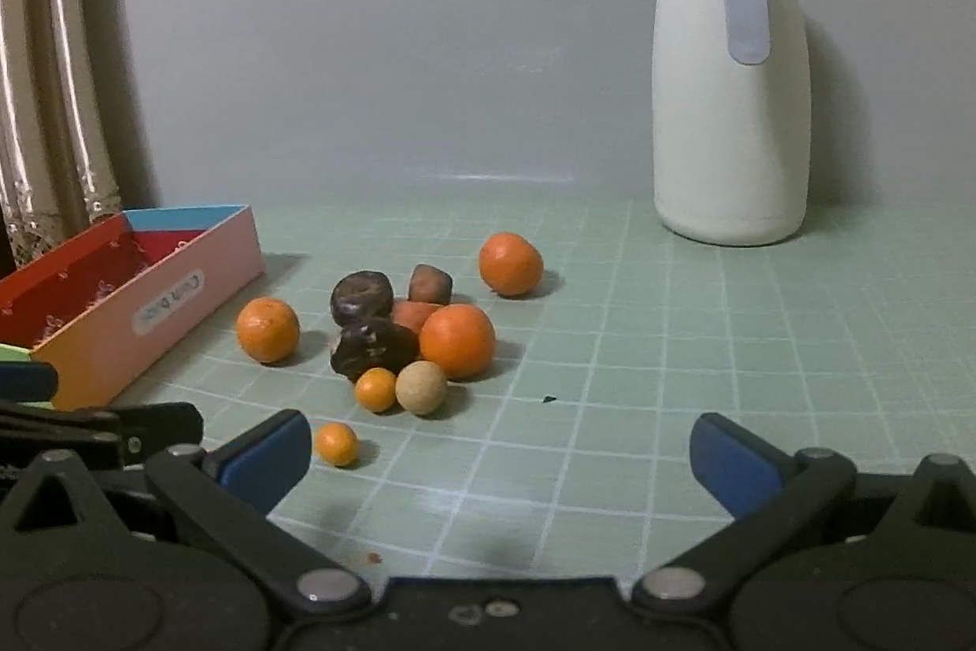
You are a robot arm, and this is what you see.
Question: the tiny orange fruit at pixel <510, 264> how wide
Give it in m. Roughly is fine.
Answer: 0.04 m

Question: Tell me the distance from the viewpoint to the tiny orange fruit at pixel <510, 264>. Give it in m. Roughly is fine.
Answer: 0.36 m

Question: Tell me how far into the scene the box at pixel <164, 292> sits, measured from the camera. Give it in m. Roughly is fine.
Answer: 0.34 m

